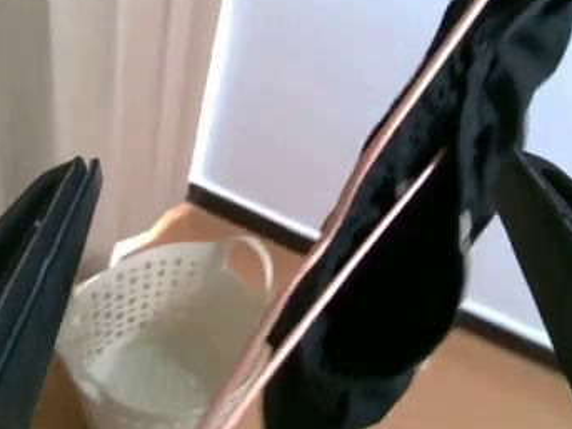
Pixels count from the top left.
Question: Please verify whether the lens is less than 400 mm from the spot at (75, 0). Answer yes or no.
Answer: No.

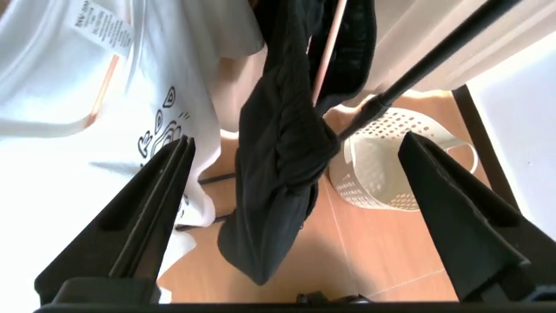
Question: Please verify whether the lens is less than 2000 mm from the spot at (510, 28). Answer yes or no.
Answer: Yes.

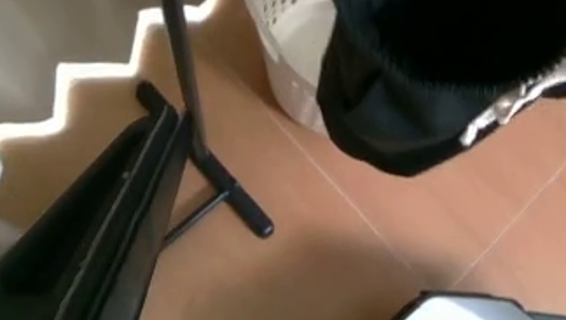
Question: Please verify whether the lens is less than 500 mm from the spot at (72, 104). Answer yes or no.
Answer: No.

